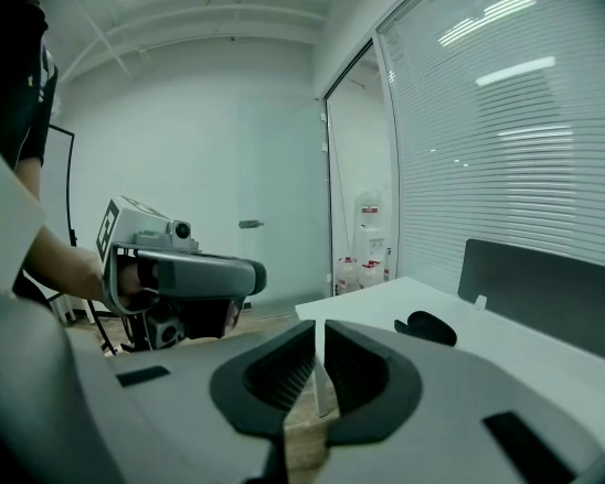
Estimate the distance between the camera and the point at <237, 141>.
About 120 cm

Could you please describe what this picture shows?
The picture shows a gripper's dark jaws in the foreground, a person at the left holding a device fitted with cameras, and a white table beside a glass partition.

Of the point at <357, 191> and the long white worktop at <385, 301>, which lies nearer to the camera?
The long white worktop at <385, 301>

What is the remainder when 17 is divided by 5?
The remainder is 2.

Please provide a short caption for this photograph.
Gripper view of an office

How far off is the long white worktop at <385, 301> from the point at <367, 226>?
About 136 cm

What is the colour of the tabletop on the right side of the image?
White

